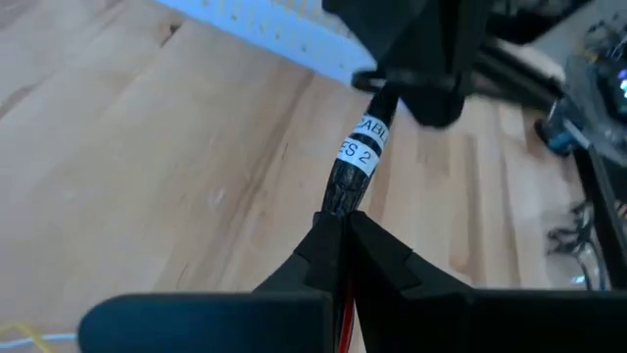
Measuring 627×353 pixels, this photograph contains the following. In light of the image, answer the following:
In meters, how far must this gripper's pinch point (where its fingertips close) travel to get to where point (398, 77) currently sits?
0.059

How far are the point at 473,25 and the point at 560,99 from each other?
49.0cm

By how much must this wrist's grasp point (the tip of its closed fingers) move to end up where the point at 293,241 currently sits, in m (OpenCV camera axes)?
(-0.024, 0.031, 0.130)

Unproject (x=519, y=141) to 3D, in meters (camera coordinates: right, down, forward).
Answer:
(0.283, -0.046, 0.428)

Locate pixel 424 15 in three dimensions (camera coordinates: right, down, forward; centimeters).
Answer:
(4.1, -5.8, 11.5)

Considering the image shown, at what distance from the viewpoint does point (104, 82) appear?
0.240 metres

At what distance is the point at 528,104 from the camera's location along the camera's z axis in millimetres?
485

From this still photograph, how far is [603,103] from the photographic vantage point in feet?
7.963

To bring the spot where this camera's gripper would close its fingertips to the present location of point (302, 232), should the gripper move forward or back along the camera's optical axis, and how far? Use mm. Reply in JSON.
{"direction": "forward", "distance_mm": 137}

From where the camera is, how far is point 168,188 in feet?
0.729

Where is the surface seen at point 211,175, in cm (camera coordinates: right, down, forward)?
(-7.5, 0.0, 23.9)

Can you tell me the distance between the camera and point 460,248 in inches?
11.87

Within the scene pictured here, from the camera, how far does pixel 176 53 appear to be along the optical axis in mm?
279

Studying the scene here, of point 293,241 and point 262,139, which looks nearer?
point 293,241

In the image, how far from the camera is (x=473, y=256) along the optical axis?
303 millimetres

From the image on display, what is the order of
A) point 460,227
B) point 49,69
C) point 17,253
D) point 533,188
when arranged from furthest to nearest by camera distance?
1. point 533,188
2. point 460,227
3. point 49,69
4. point 17,253

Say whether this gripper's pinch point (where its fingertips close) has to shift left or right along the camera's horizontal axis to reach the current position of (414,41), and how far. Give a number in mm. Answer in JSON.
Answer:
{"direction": "right", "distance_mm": 26}

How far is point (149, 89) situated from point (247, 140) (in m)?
0.086

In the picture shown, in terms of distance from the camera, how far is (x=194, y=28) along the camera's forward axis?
0.299 m

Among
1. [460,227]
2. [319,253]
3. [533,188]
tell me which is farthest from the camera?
[533,188]

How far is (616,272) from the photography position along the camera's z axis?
0.367 meters

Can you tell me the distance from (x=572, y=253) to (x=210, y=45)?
45.0 centimetres

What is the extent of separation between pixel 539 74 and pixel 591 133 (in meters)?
0.117

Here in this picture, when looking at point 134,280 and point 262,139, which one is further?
point 262,139

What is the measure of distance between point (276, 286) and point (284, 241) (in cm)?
17.9

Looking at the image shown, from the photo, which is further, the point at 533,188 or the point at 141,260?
the point at 533,188

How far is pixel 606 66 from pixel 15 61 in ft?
12.090
